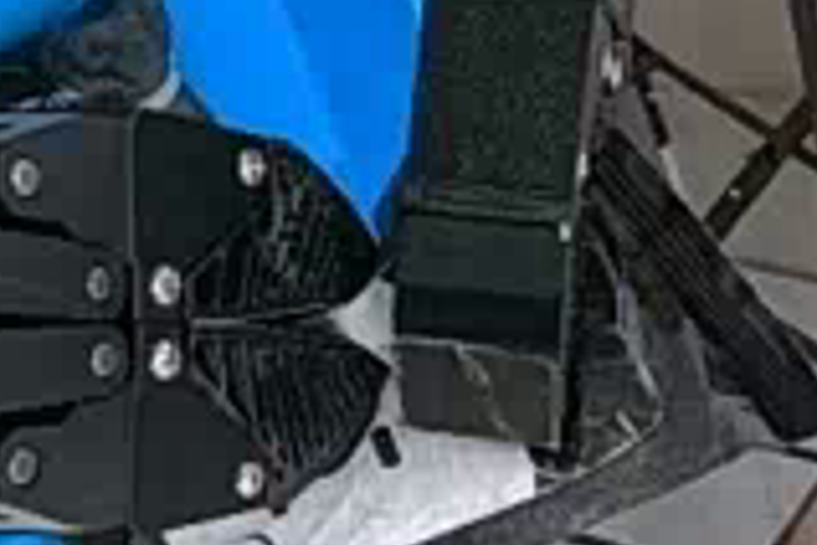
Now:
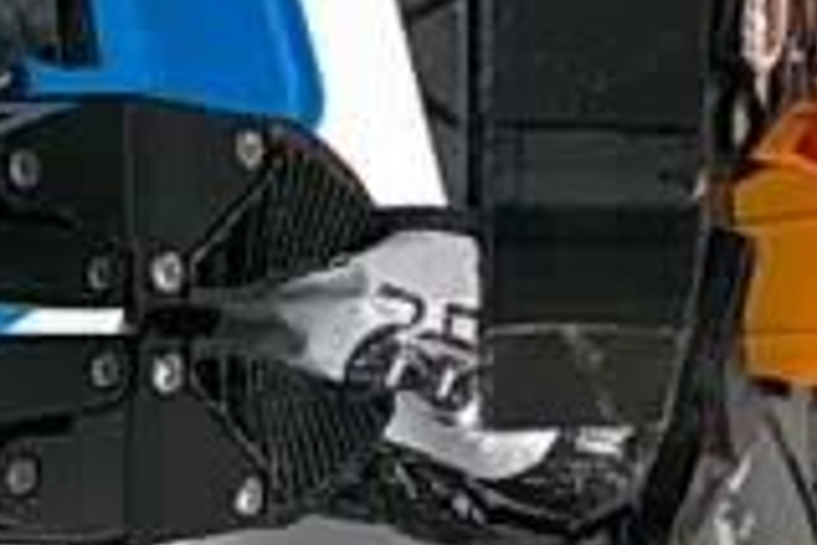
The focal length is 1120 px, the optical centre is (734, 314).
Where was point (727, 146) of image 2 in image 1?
out of view
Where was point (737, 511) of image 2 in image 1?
out of view
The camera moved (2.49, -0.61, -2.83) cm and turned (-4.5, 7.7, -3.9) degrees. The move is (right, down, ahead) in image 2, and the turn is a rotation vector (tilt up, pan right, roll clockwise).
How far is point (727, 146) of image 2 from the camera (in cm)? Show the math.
Match in image 1: out of view, so can't triangulate
Depth by eye: about 134.6 cm
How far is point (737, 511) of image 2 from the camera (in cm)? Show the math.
Match in image 1: out of view, so can't triangulate
Depth by eye: about 361.0 cm
